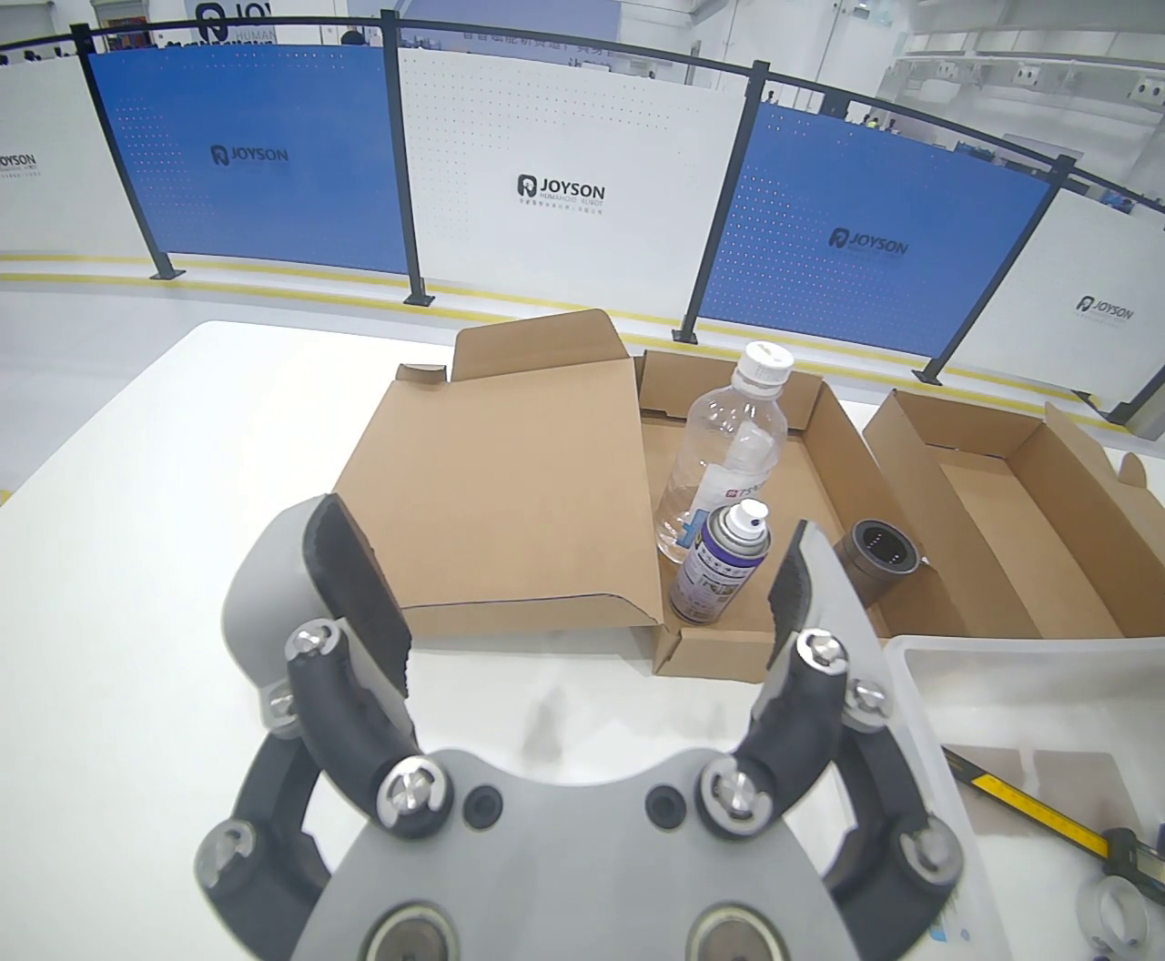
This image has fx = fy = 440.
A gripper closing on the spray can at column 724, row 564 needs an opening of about 4.1 cm.
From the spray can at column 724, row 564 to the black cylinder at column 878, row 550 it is 14.6 cm.
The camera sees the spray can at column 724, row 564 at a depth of 27.5 cm.
